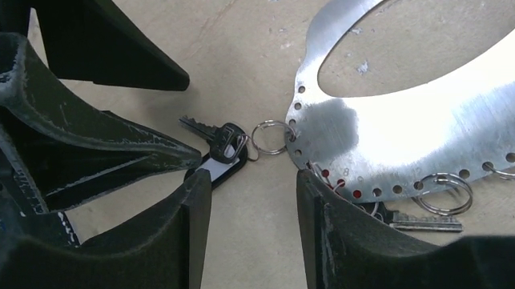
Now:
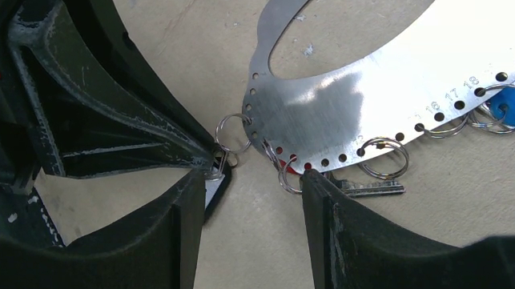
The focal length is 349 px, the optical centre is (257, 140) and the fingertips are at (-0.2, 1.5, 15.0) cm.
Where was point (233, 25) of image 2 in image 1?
[279, 31]
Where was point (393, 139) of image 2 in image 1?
[457, 176]
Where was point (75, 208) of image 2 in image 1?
[93, 209]
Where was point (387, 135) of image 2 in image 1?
[450, 171]
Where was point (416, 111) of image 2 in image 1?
[485, 148]
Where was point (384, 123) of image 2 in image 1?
[448, 158]
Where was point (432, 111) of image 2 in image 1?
[504, 150]
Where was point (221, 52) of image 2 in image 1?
[263, 59]
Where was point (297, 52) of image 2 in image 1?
[350, 68]
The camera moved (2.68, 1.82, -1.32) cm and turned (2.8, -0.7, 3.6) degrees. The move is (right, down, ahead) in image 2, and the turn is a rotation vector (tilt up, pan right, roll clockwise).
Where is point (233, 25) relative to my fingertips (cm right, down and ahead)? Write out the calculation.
In image 1: (279, 31)
Lens distortion: small
With the camera's turn undone = (279, 31) rotated by (-2.8, 0.7, -3.6) degrees = (277, 48)
Parallax in x = 277 - 233 = 44 px
Pixels from centre = 277 - 257 = 20 px
Depth = (focal length · move right - pixels from centre · move ahead) / parallax = (349 · 2.68 - 20 · (-1.32)) / 44 = (935.32 - (-26.4)) / 44 = 961.72 / 44 = 21.9 cm
Right of the camera = (x - centre x) · depth / focal length = (233 - 257) · 21.9 / 349 = -1.5 cm
Down from the camera = (y - centre y) · depth / focal length = (25 - 140) · 21.9 / 349 = -7.2 cm
Offset = (right, down, depth) - fingertips = (-1.5, -7.2, 21.9) - (-0.2, 1.5, 15.0) = (-1.3, -8.7, 6.9) cm
If I closed now, would that point be between the fingertips? no
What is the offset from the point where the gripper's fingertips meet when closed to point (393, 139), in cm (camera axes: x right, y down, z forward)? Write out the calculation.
In image 1: (457, 176)
Lens distortion: small
With the camera's turn undone = (457, 176) rotated by (-2.8, 0.7, -3.6) degrees = (466, 181)
Parallax in x = 466 - 393 = 73 px
Pixels from centre = 466 - 257 = 209 px
Depth = (focal length · move right - pixels from centre · move ahead) / parallax = (349 · 2.68 - 209 · (-1.32)) / 73 = (935.32 - (-275.88)) / 73 = 1211.2 / 73 = 16.6 cm
Right of the camera = (x - centre x) · depth / focal length = (393 - 257) · 16.6 / 349 = 6.5 cm
Down from the camera = (y - centre y) · depth / focal length = (139 - 140) · 16.6 / 349 = 0.0 cm
Offset = (right, down, depth) - fingertips = (6.5, 0.0, 16.6) - (-0.2, 1.5, 15.0) = (6.7, -1.5, 1.6) cm
If I closed now, would that point be between the fingertips? no
